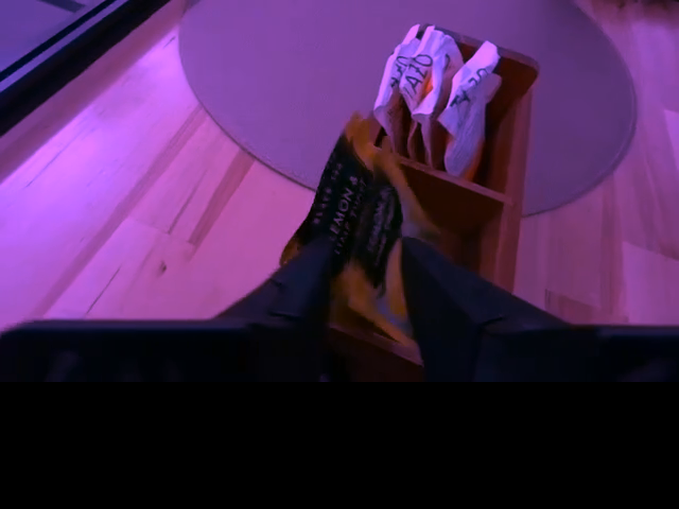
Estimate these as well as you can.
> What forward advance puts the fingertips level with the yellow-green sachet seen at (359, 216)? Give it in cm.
1.3 centimetres
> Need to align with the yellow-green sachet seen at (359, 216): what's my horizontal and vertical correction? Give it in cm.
0.4 centimetres to the left / 0.7 centimetres up
